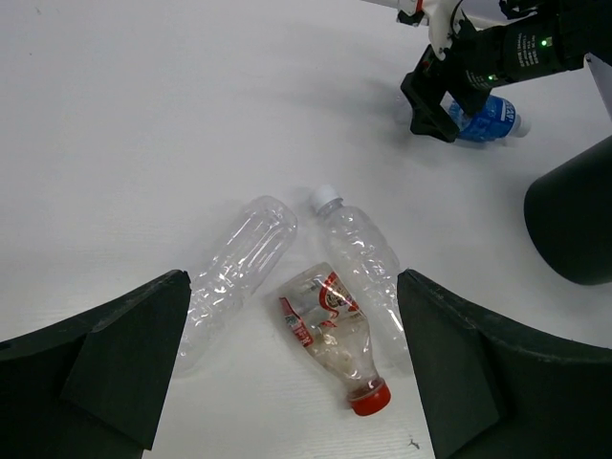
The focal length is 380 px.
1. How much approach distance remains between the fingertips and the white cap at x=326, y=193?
approx. 207 millimetres
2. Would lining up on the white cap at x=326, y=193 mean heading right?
yep
